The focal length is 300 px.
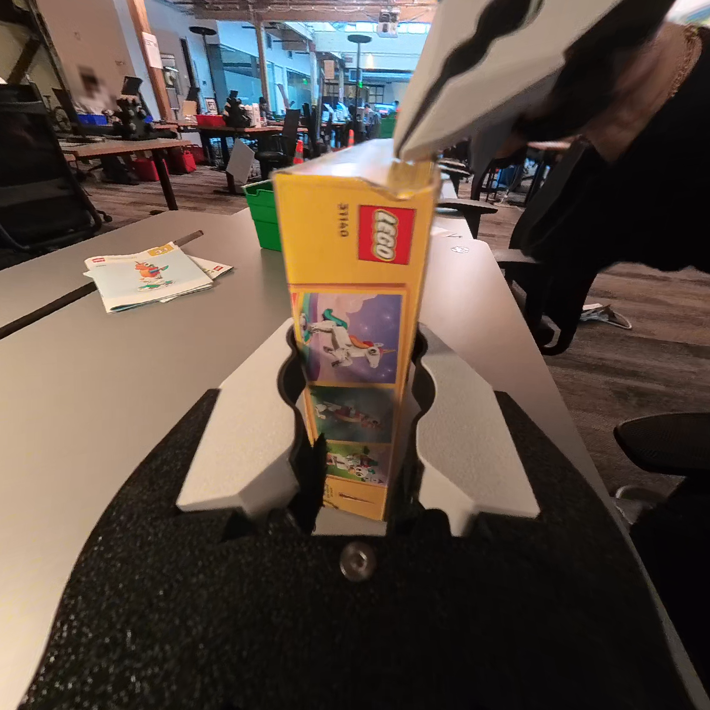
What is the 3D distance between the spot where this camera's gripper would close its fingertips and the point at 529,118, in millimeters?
143

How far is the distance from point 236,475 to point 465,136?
148 mm

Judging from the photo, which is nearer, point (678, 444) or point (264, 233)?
point (678, 444)

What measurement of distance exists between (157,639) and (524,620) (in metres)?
0.052

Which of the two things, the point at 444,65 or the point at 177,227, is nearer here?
the point at 444,65

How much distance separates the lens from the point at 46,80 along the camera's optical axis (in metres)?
4.233

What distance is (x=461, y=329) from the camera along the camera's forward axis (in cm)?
37.2

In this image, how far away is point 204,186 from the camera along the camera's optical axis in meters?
4.509

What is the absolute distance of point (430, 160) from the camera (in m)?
0.124

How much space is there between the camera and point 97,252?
51.0 cm

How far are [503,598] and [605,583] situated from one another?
0.021 metres

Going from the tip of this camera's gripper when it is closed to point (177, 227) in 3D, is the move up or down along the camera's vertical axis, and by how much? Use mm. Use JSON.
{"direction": "up", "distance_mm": 256}

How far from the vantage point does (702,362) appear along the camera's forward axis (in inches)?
63.87

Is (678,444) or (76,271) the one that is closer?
(678,444)

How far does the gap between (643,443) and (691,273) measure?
3.537 meters

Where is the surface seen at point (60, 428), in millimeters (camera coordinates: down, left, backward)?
(58, 234, -236)

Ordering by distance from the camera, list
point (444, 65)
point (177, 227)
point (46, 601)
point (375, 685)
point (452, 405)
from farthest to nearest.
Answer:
point (177, 227) > point (46, 601) > point (444, 65) > point (452, 405) > point (375, 685)

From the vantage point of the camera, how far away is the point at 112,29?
472.8 centimetres

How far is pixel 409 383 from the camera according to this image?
0.960 ft

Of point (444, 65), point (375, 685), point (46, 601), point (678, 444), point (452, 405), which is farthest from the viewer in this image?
point (678, 444)

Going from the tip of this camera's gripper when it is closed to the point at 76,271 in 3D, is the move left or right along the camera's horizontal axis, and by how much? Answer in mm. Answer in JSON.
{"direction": "left", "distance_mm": 421}

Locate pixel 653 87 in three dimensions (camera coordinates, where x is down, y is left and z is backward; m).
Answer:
(-0.148, -0.164, -0.164)

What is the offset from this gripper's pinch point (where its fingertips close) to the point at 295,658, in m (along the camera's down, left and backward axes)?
(0.056, 0.008, 0.112)

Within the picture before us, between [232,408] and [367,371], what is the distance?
0.049 m

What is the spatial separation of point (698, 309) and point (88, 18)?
8313 mm

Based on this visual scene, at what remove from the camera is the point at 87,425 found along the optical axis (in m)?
0.239

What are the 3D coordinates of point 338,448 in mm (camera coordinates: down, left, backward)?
(44, 8, -142)
